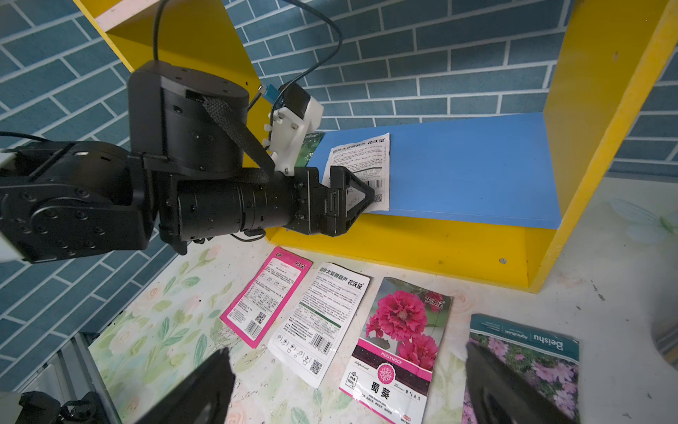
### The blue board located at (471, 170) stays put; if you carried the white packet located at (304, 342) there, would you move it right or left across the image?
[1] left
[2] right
2

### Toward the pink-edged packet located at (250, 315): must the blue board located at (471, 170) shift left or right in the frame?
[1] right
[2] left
2

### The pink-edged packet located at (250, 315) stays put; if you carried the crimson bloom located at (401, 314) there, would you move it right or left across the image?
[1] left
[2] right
1

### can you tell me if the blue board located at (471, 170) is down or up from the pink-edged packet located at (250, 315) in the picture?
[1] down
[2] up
2

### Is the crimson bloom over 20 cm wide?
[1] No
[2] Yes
1

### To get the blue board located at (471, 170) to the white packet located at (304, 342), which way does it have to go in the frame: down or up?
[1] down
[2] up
1

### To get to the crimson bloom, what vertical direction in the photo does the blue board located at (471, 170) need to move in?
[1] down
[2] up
1

